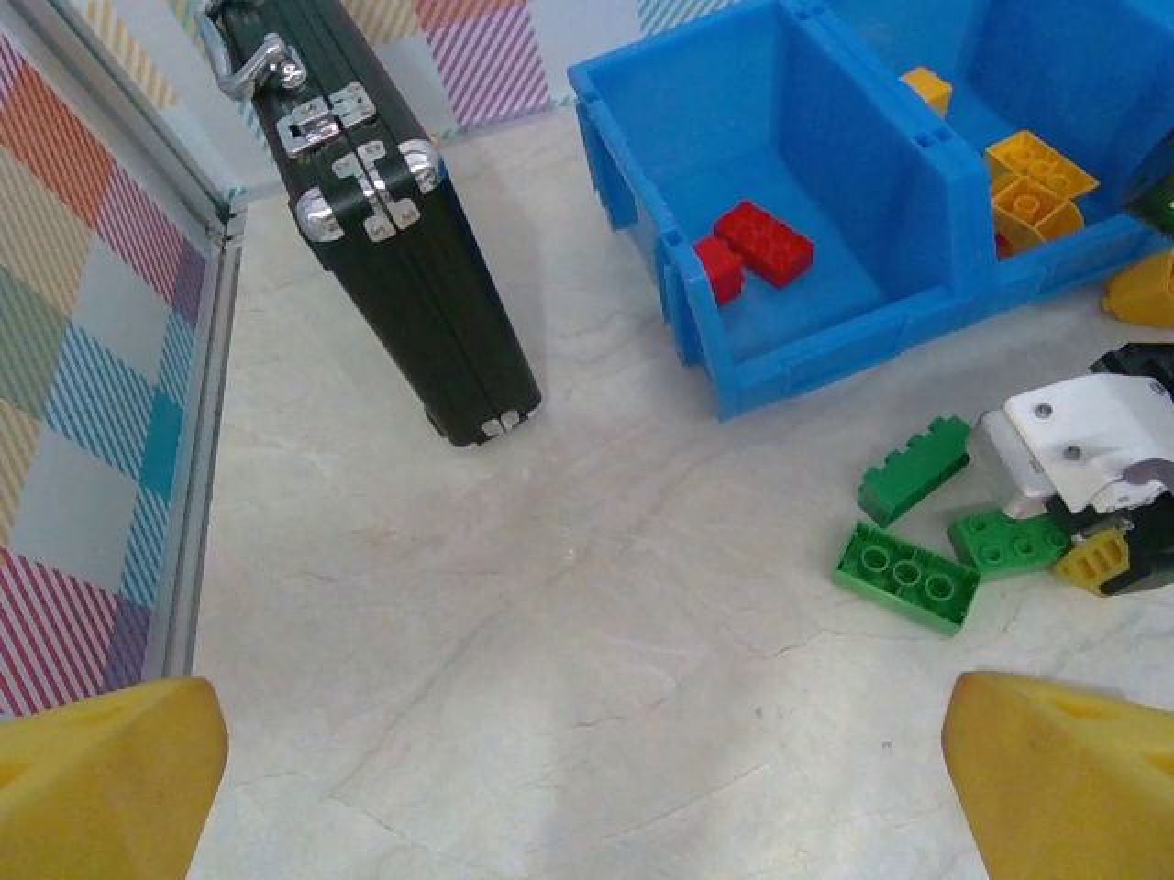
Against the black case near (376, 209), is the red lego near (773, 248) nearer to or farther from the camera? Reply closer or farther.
farther
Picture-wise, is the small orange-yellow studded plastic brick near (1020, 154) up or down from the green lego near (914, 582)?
up
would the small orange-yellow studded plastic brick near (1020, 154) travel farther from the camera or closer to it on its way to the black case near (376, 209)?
closer
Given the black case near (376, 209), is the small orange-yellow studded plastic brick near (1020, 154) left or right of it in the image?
right
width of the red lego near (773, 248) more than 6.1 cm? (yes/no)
no
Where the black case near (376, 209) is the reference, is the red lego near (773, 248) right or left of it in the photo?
right
